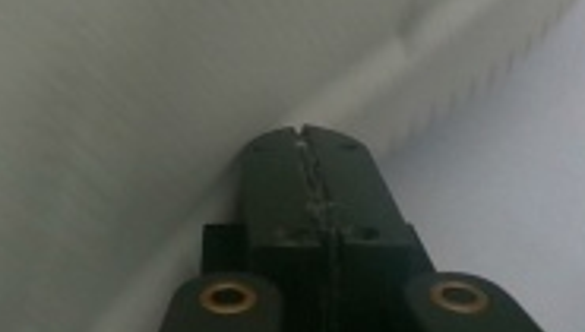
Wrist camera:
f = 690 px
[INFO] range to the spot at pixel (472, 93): 7.3 inches
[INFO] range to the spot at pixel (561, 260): 6.5 inches
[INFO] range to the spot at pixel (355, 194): 3.5 inches
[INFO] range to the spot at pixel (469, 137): 7.0 inches
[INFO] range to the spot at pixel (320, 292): 3.1 inches
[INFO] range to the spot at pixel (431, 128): 7.0 inches
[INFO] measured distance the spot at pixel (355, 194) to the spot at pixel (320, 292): 0.6 inches
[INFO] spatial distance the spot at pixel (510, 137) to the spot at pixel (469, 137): 0.4 inches
